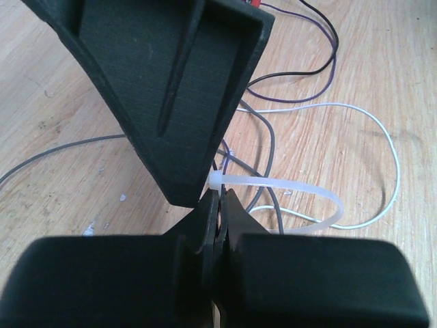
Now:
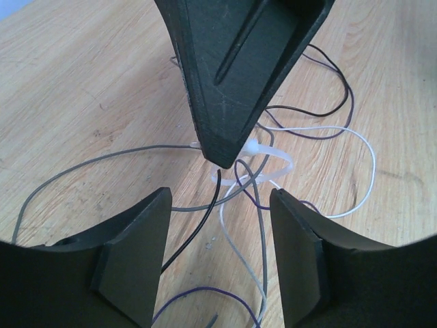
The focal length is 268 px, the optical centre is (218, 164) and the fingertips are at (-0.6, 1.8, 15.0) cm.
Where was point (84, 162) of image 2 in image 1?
[28, 160]
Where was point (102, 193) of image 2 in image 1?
[49, 194]
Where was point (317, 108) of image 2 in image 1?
[293, 67]
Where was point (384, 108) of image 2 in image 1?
[372, 57]
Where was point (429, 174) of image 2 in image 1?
[429, 130]
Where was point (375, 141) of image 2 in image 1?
[363, 97]
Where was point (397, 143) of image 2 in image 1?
[389, 97]
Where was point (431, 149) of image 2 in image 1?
[430, 100]
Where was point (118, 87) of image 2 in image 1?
[65, 68]
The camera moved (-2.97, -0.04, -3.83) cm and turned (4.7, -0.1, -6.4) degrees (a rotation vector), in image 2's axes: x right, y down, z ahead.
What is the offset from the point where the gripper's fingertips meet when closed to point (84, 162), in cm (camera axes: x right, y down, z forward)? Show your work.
In image 1: (28, 160)
Lens distortion: small
Without the rotation = (28, 160) rotated by (-4.7, 0.1, 6.4) degrees = (29, 161)
Shift in x = 29 − 84 = -55 px
Pixels from centre = 29 − 218 = -189 px
Depth = (focal length × move right − pixels from centre × move ahead) / shift = (268 × (-2.97) − (-189) × (-3.83)) / (-55) = (-795.96 − 723.87) / (-55) = -1519.83 / (-55) = 27.6 cm
Right of the camera ≈ -14.0 cm
Down from the camera ≈ -0.2 cm
Offset = (right, down, depth) − fingertips = (-14.0, -0.2, 27.6) − (-0.6, 1.8, 15.0) = (-13.4, -2.0, 12.6) cm
Would the fingertips close on that exact spot? no
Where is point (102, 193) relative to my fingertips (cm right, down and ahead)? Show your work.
In image 1: (49, 194)
Lens distortion: small
Without the rotation = (49, 194) rotated by (-4.7, 0.1, 6.4) degrees = (44, 197)
Shift in x = 44 − 102 = -58 px
Pixels from centre = 44 − 218 = -174 px
Depth = (focal length × move right − pixels from centre × move ahead) / shift = (268 × (-2.97) − (-174) × (-3.83)) / (-58) = (-795.96 − 666.42) / (-58) = -1462.38 / (-58) = 25.2 cm
Right of the camera = (x − centre x) × depth / focal length = (102 − 218) × 25.2 / 268 = -10.9 cm
Down from the camera = (y − centre y) × depth / focal length = (193 − 164) × 25.2 / 268 = 2.7 cm
Offset = (right, down, depth) − fingertips = (-10.9, 2.7, 25.2) − (-0.6, 1.8, 15.0) = (-10.3, 0.9, 10.2) cm
Would the fingertips close on that exact spot? no
